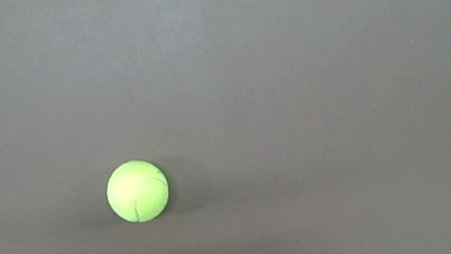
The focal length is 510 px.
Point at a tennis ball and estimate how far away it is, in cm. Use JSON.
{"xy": [137, 188], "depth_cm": 52.8}
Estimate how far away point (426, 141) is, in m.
0.58
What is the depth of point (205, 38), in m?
0.55
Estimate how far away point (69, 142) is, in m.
0.57
